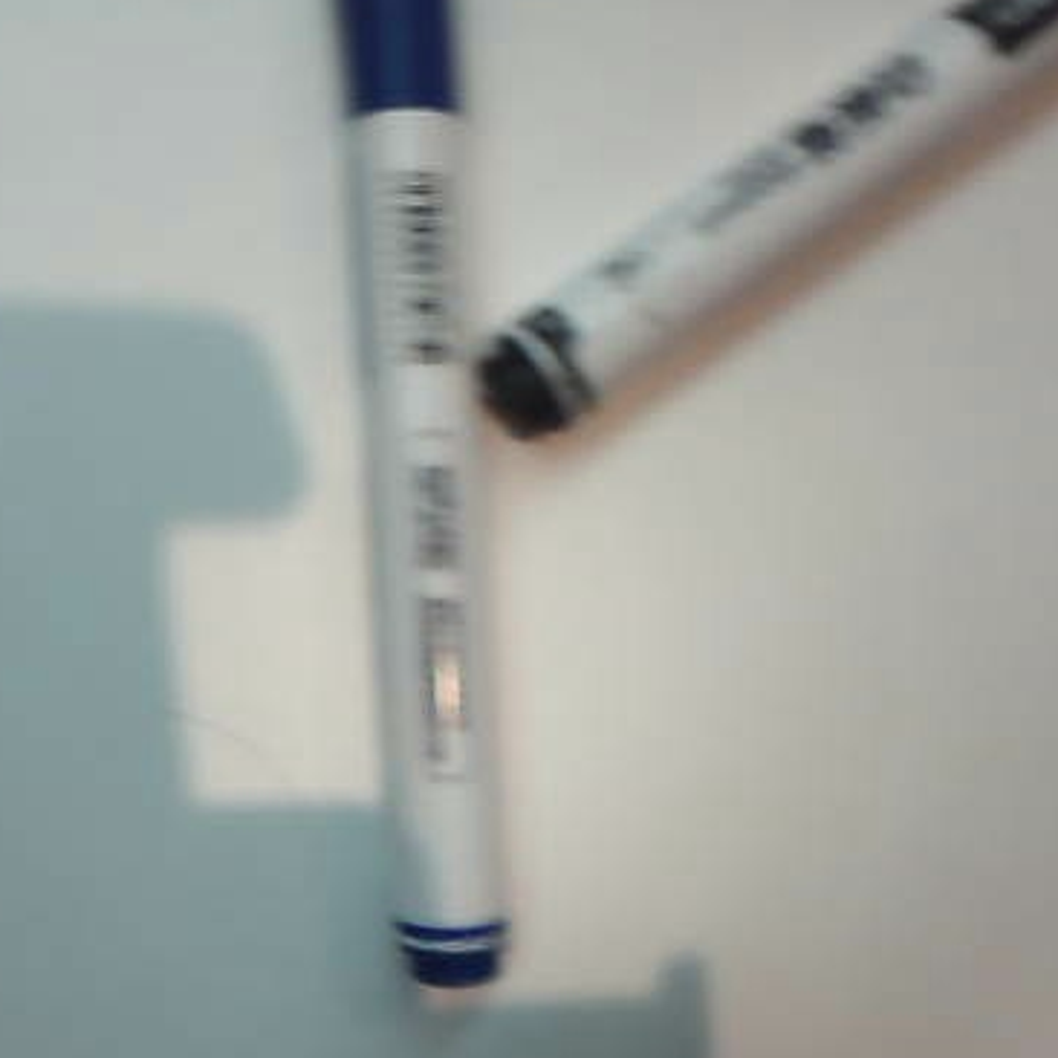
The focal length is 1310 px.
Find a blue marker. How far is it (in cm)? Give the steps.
Position in the image: (426, 527)
Opposite edges: (367, 486), (474, 479)
Size in pixels = sqrt((474 - 367)^2 + (486 - 479)^2) = 107 px
Actual size: about 1.5 cm
Distance = focal length * actual size / size in pixels = 1310 * 1.5 / 107 = 18.4 cm
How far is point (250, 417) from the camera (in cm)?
18.2
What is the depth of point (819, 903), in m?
0.196
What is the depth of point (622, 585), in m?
0.190
